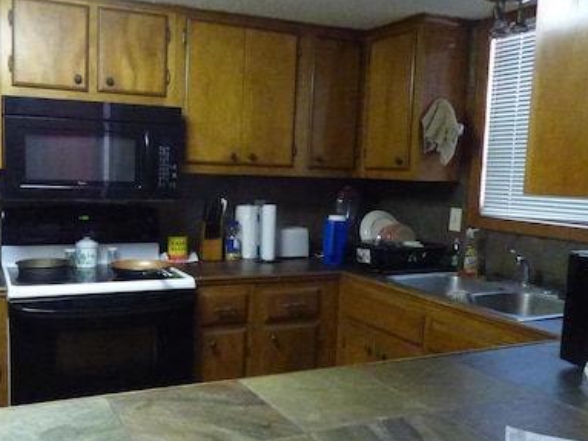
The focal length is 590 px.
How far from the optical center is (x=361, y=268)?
10.1 feet

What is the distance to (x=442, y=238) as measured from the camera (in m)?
3.32

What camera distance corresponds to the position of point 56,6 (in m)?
2.52

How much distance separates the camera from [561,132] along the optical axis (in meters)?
1.13

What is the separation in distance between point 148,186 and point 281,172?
774 millimetres

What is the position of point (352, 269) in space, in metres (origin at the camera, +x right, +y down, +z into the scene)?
(0.29, 0.25, 3.05)

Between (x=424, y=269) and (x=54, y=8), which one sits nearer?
(x=54, y=8)

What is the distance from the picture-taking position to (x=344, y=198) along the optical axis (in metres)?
3.64

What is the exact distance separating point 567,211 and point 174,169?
1777mm

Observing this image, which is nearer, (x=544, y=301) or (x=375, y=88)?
(x=544, y=301)

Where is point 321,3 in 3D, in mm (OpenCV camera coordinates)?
(120, -1004, 2806)

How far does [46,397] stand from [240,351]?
2.99 ft

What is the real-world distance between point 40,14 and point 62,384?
159cm

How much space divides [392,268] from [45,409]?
2126 mm

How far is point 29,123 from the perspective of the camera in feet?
7.98

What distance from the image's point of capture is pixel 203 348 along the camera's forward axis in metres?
2.69

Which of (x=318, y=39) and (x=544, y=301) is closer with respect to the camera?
(x=544, y=301)

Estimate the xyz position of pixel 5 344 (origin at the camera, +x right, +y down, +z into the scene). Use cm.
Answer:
(-115, 50, 222)

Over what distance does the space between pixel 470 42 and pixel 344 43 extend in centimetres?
64

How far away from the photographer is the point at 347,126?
3.35 meters

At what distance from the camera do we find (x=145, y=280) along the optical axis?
8.24 feet
